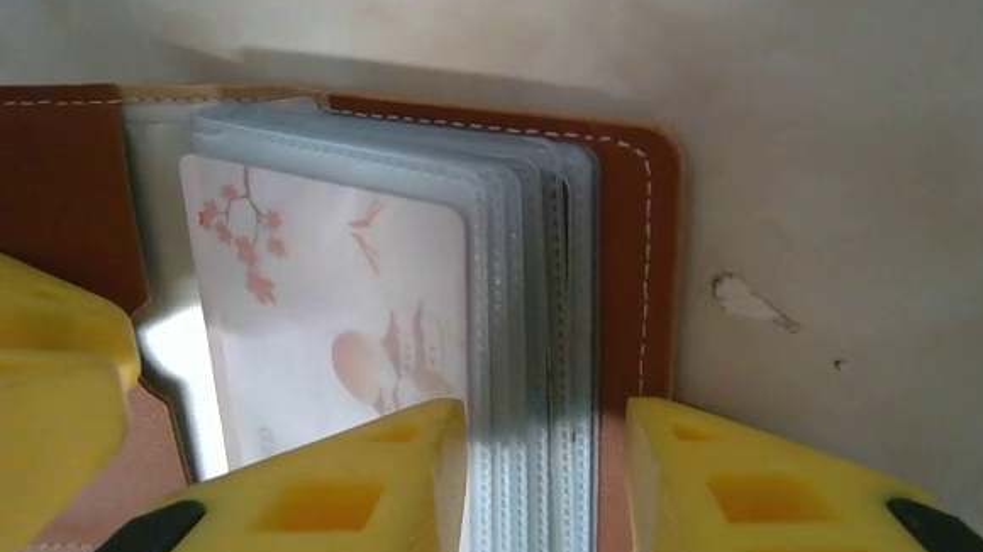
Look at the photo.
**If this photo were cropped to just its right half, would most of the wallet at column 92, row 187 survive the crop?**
no

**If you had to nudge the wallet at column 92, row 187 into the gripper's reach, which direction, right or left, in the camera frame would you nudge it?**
right

